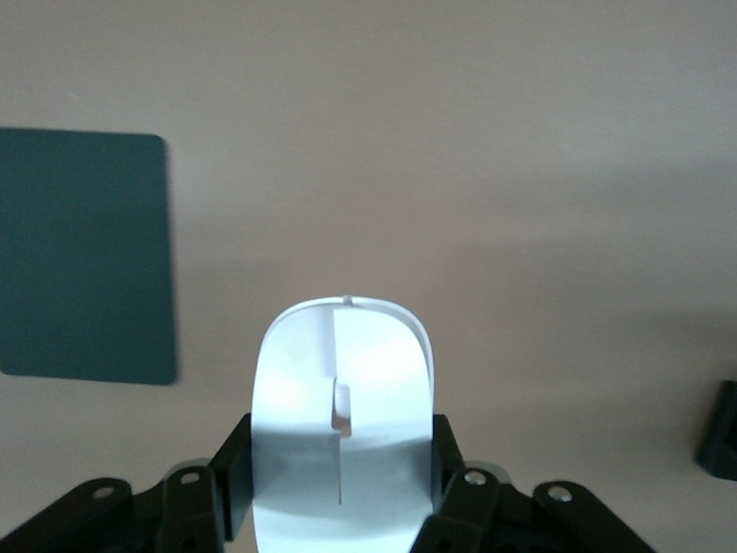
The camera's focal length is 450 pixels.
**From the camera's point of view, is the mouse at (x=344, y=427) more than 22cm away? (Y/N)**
N

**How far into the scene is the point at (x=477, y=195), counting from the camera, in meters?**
0.34

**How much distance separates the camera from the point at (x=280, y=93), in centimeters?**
33

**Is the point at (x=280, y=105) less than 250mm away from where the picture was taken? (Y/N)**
N

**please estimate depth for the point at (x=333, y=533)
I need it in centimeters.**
15

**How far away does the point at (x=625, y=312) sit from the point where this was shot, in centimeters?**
36

